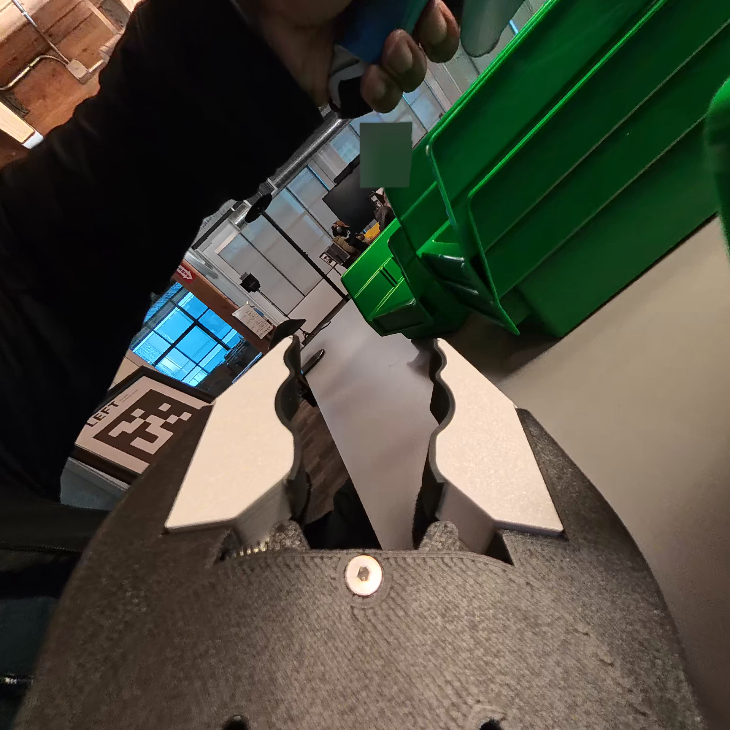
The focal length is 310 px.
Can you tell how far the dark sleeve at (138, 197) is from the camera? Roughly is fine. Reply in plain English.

Close to 225 mm.

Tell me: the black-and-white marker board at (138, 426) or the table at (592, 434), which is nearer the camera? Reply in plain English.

The nearer one is the table.

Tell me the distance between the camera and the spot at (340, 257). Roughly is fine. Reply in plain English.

4275 mm.

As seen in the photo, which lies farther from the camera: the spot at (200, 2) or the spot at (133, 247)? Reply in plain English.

I think the spot at (133, 247).

